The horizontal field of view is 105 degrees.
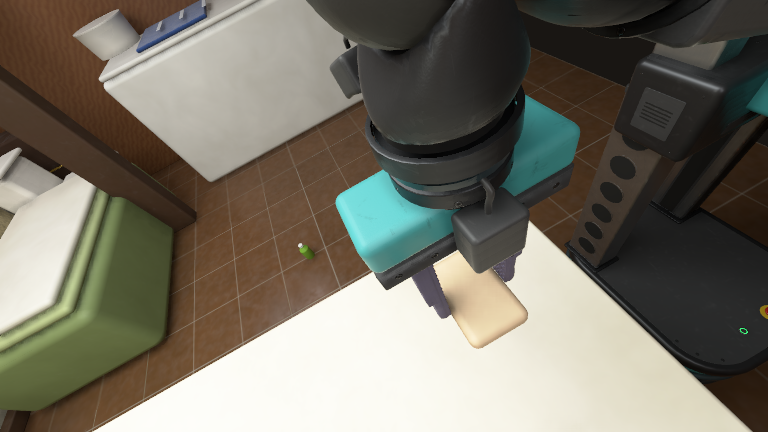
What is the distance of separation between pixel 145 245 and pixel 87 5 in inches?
69.06

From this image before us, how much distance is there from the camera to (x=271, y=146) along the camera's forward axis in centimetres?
257.9

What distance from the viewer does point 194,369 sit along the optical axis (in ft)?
5.267

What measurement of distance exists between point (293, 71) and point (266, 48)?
23.1 cm

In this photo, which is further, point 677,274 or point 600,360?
point 677,274

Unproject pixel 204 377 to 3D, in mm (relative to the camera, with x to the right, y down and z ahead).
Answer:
(-354, 318, 588)

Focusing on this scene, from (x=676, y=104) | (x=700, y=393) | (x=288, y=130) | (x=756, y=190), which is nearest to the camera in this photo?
(x=700, y=393)

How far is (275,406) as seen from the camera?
0.517 meters

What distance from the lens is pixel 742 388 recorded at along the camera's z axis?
0.969 m

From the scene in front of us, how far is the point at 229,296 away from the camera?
1.824 m

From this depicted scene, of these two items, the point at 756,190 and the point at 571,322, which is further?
the point at 756,190

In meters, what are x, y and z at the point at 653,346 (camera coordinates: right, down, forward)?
(0.373, 0.180, 0.413)

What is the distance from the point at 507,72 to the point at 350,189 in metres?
0.102

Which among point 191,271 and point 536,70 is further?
point 536,70

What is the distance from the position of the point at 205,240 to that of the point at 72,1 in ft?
6.106

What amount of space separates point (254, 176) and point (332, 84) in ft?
3.256

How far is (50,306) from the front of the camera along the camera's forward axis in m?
1.398

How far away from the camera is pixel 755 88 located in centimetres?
49.5

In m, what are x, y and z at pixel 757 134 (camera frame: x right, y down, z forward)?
(0.971, -0.212, 0.777)

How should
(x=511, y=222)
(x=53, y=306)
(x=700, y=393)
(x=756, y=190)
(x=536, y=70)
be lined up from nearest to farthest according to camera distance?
1. (x=511, y=222)
2. (x=700, y=393)
3. (x=756, y=190)
4. (x=53, y=306)
5. (x=536, y=70)

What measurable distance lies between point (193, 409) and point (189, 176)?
9.097ft

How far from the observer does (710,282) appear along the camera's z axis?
0.933 m

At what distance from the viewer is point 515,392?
1.408 feet
